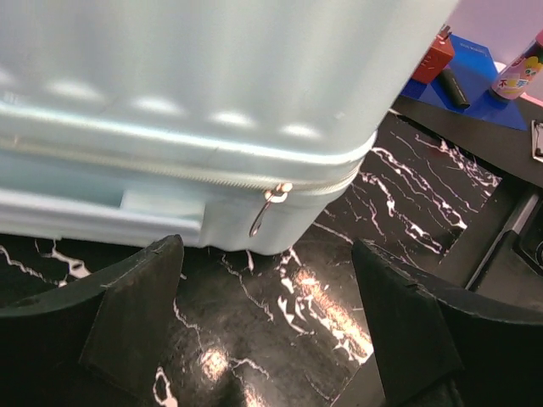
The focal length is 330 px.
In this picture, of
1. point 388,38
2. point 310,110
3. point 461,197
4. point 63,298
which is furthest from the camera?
point 461,197

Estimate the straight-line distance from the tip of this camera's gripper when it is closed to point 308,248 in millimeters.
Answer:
166

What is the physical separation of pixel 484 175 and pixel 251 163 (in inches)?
16.61

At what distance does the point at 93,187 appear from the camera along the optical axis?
0.178 meters

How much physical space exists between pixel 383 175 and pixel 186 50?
1.054ft

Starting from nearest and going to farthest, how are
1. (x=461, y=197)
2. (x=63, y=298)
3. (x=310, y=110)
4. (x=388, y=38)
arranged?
(x=63, y=298) → (x=388, y=38) → (x=310, y=110) → (x=461, y=197)

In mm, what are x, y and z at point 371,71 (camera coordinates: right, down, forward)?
(36, -50, 121)

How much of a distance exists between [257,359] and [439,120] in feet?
1.385

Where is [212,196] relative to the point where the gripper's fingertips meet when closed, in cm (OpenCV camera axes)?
(-3.2, -2.5, 3.9)

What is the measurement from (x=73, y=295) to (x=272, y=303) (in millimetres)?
207

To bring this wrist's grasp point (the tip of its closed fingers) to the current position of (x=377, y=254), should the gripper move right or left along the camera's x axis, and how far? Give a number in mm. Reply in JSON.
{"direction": "right", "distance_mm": 41}

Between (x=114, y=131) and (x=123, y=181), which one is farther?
(x=123, y=181)

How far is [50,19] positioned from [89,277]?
0.085m

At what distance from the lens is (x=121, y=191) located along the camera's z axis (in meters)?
0.182

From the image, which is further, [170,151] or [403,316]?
[170,151]

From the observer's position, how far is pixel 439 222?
0.378 m

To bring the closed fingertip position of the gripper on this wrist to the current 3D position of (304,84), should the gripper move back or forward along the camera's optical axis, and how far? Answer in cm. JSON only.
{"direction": "back", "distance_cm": 2.2}

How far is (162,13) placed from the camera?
0.106 metres

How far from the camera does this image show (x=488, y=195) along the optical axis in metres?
0.431

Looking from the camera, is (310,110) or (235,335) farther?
(235,335)

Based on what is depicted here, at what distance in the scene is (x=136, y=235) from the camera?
20.5cm

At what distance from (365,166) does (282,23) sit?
0.301 metres

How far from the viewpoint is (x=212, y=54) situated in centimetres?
11.8

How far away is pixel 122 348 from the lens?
0.289 ft

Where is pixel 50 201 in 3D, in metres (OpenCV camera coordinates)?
(-0.118, -0.003, 0.173)

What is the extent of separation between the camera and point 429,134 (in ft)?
1.524

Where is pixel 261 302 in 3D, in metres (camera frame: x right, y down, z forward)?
(-0.009, 0.078, 0.270)
